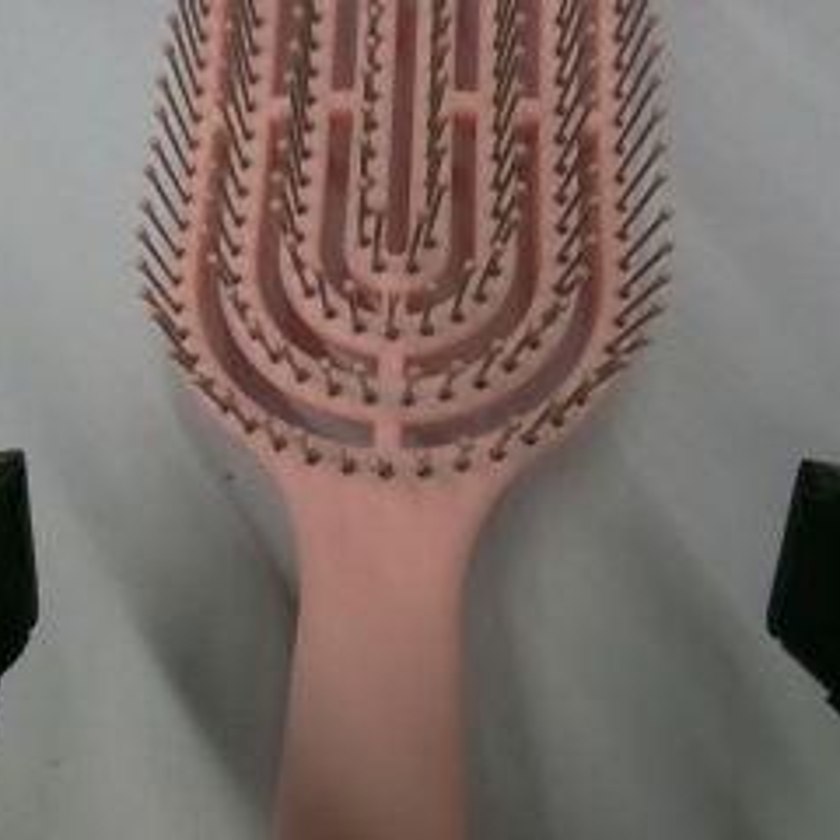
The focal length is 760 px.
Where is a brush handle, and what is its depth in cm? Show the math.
Pixel: (372, 775)
Endpoints: (297, 667), (461, 672)
Span in pixels = sqrt((461 - 297)**2 + (672 - 667)**2) = 164 px
Real span ~ 2.0 cm
Distance from the camera = focal length * real span / span in pixels = 760 * 2.0 / 164 = 9.3 cm
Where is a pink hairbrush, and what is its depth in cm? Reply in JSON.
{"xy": [404, 246], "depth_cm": 10.9}
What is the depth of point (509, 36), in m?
0.115
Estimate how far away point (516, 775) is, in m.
0.108
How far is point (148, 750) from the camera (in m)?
0.112
